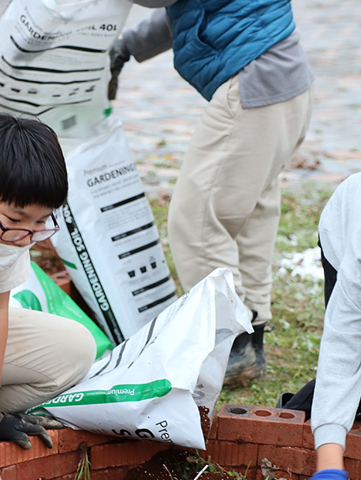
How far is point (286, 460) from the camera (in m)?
2.488
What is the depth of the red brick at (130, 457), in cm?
252.3
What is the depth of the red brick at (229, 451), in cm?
253.9
